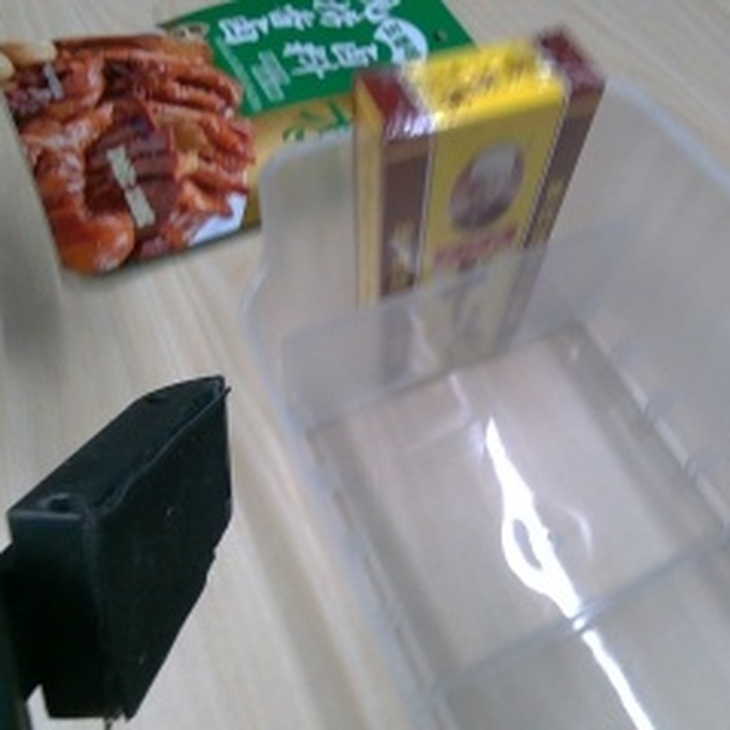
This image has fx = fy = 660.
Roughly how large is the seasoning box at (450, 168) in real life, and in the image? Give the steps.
Physical span ~ 6.2 cm
Opposite edges: (356, 187), (583, 142)
Span in pixels = sqrt((583 - 356)**2 + (187 - 142)**2) = 231 px
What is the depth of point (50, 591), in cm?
6.2
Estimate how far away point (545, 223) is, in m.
0.20
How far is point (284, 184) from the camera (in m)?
0.19
